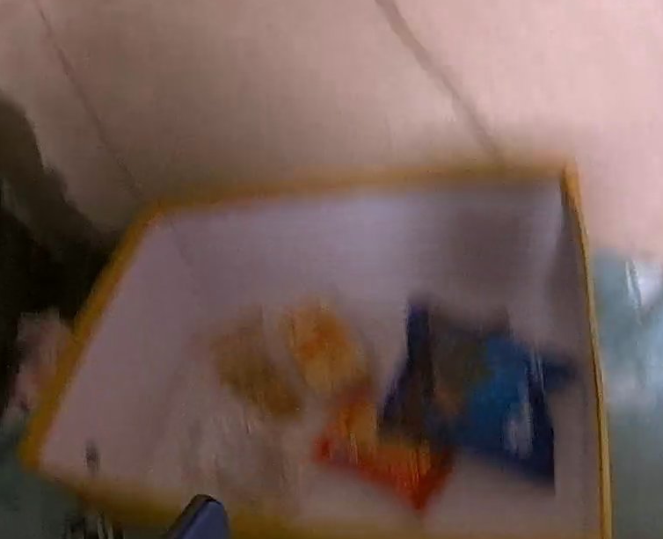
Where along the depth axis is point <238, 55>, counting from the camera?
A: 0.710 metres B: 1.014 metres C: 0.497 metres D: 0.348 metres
D
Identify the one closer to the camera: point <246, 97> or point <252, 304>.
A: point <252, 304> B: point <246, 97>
B
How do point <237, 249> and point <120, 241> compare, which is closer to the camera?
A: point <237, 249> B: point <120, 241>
A
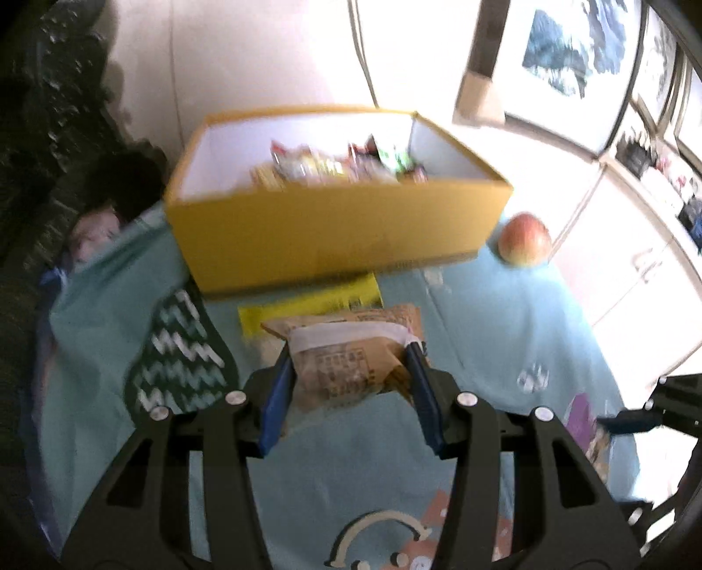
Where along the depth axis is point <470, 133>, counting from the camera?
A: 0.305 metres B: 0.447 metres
B
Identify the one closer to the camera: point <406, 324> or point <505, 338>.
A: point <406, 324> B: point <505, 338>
A
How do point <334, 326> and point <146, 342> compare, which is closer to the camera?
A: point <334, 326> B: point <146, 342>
A
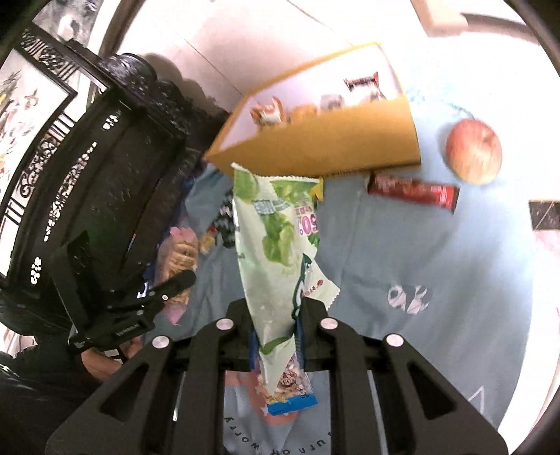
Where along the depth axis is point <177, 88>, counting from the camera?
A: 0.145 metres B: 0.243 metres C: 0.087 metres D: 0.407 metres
D
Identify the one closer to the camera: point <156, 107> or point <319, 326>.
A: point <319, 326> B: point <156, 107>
A
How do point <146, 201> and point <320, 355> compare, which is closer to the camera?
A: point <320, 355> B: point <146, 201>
A
